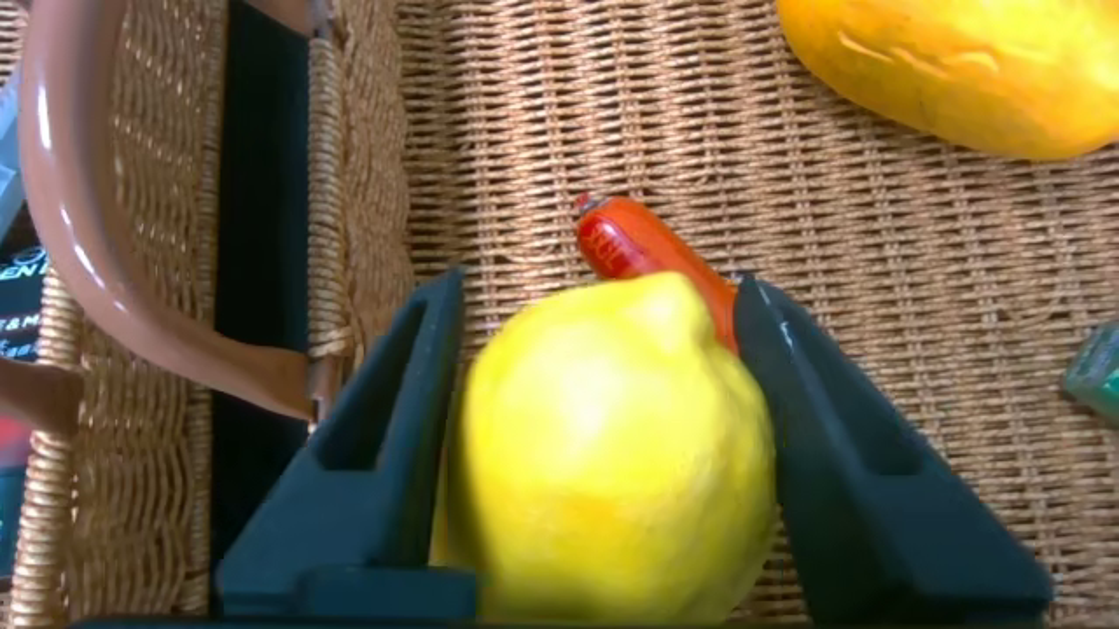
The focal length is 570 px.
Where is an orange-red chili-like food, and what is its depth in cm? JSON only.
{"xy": [647, 254], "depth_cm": 18.4}
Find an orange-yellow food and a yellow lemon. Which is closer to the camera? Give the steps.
Orange-yellow food: at (962, 70), depth: about 17.1 cm
Yellow lemon: at (602, 456), depth: about 9.2 cm
Comparison: 9.2 < 17.1
Answer: yellow lemon
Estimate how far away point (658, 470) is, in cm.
9.2
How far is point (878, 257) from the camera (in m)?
0.20
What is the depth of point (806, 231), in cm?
20.7
